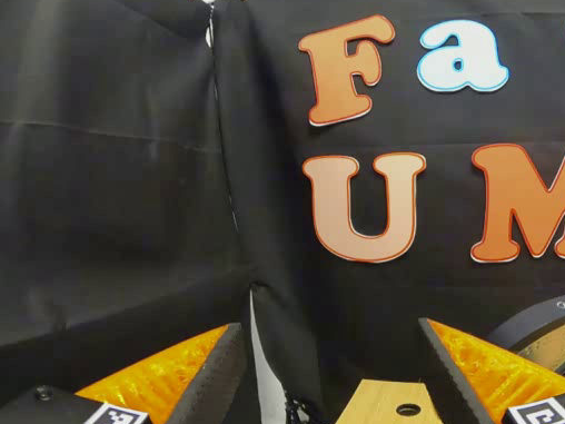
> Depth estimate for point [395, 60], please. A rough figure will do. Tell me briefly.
Looks like 83 centimeters.
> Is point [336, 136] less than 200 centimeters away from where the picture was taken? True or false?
True
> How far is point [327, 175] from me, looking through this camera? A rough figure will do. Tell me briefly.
Close to 94 centimeters.
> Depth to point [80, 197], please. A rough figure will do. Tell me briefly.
Roughly 57 centimeters.
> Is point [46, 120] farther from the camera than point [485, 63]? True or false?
False
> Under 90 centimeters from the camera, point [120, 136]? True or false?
True
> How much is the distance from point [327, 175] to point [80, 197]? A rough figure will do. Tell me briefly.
Estimated: 62 centimeters.
